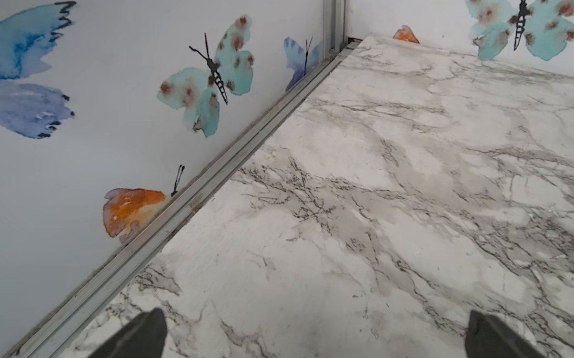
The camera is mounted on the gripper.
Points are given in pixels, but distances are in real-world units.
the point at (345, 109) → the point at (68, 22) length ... 27.5 centimetres.
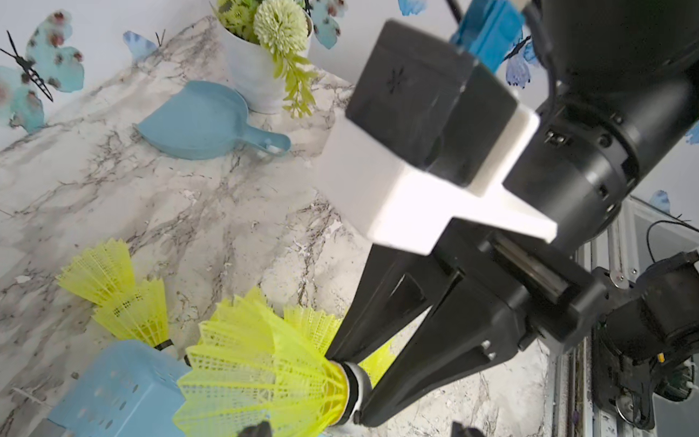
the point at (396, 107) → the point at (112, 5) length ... 59.4 centimetres.
